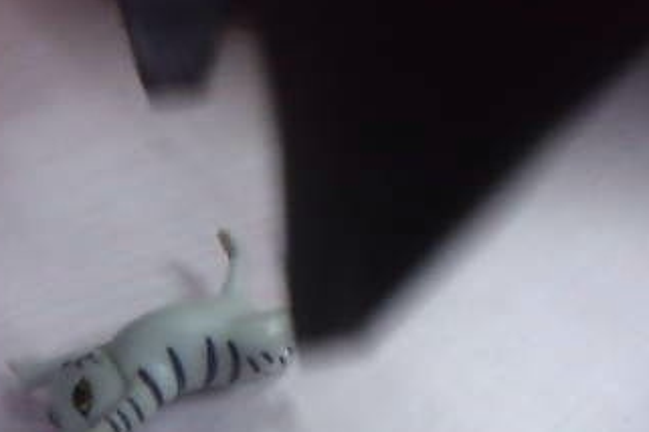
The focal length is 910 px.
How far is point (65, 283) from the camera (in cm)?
20.1
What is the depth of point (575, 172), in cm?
23.4
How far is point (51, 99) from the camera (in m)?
0.24
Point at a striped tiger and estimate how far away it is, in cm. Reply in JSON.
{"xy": [213, 342], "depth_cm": 17.3}
